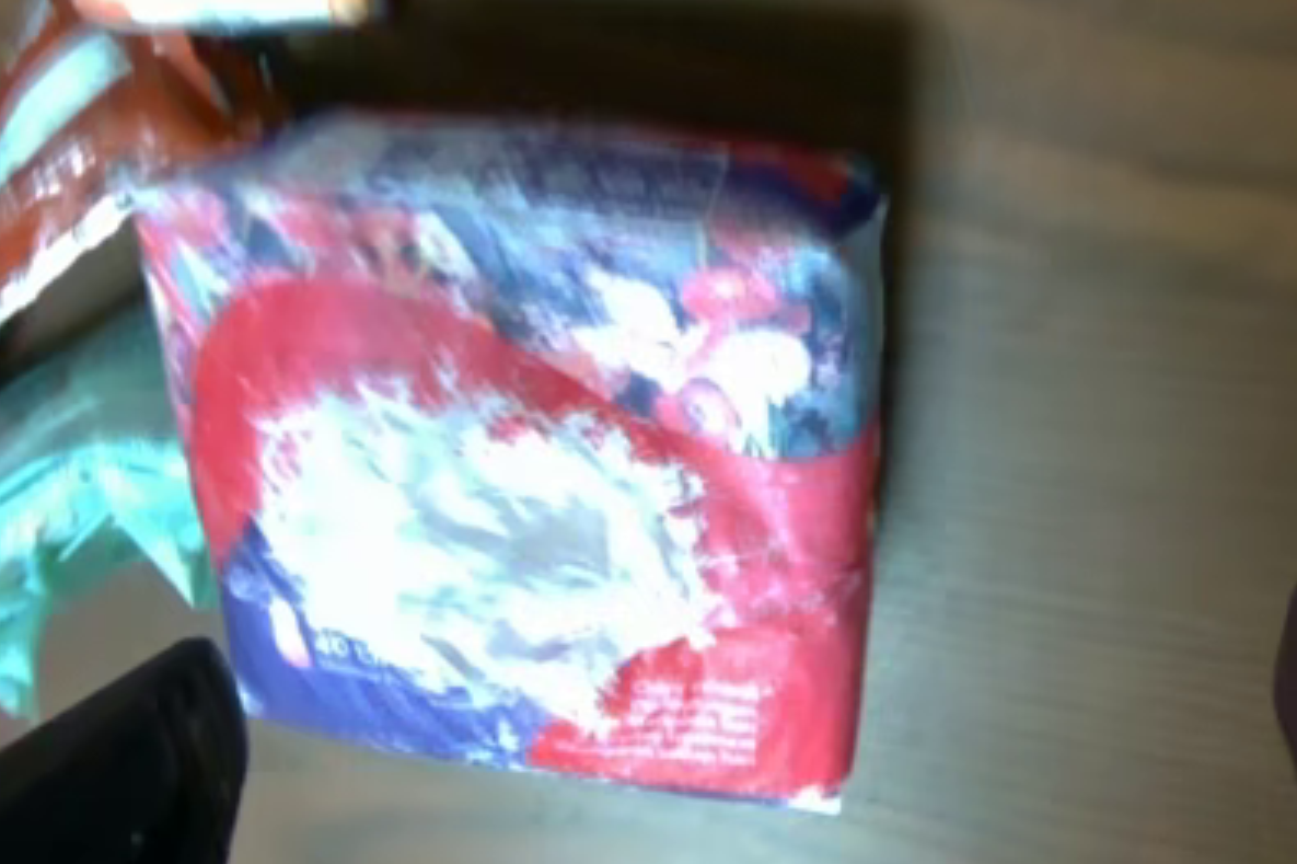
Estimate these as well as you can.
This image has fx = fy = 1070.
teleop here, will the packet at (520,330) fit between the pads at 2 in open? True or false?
False
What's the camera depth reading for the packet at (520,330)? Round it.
It's roughly 7 in from the lens.
